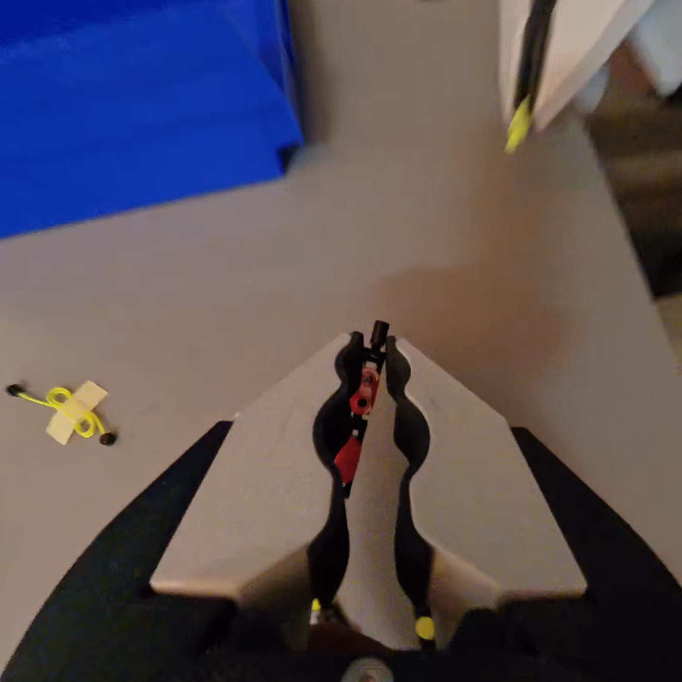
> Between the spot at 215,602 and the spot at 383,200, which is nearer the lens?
spot at 215,602
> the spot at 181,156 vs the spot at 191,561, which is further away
spot at 181,156
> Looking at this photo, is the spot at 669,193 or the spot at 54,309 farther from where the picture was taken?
spot at 669,193
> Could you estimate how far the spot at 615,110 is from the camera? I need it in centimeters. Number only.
117.7
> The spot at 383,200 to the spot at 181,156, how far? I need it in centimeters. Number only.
11.6
